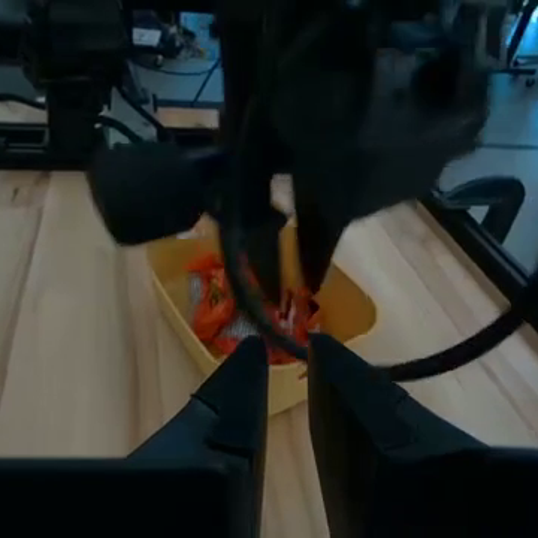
[request] How far sideways must you move the gripper to be aligned with the yellow bin located at (347,313)? Measure in m.
[reply] About 0.065 m to the right, I think.
[request] I'd like the distance from the camera to the yellow bin located at (347,313). Measure in m.
[reply] Close to 0.308 m.
